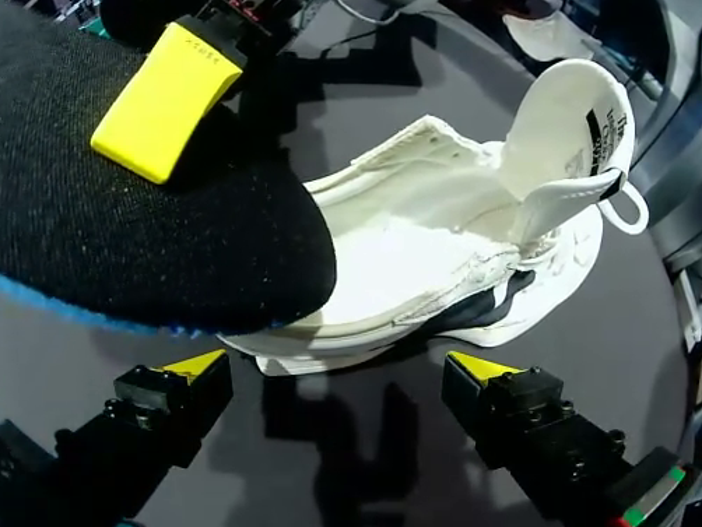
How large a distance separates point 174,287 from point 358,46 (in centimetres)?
44.0

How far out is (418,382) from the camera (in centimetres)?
18.3

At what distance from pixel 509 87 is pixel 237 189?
0.42 metres

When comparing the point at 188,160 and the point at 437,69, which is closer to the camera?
the point at 188,160

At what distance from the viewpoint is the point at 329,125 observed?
274mm

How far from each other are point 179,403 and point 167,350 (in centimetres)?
16.0

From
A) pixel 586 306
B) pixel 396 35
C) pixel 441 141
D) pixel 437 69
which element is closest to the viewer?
pixel 441 141

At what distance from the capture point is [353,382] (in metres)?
0.18

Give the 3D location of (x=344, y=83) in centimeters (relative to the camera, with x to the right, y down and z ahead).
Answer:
(-0.8, -21.3, 30.5)

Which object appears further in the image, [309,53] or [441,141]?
[309,53]

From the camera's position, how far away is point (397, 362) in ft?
0.62

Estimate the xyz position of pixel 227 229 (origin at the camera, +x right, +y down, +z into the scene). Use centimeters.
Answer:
(-2.9, -0.8, 6.5)

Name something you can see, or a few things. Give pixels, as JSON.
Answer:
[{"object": "insole", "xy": [67, 196]}, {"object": "shoe", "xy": [459, 238]}]

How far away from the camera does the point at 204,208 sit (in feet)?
0.20

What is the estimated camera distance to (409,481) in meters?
0.16

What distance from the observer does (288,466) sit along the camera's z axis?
0.524 ft

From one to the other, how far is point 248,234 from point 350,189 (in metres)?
0.07

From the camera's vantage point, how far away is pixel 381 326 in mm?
113
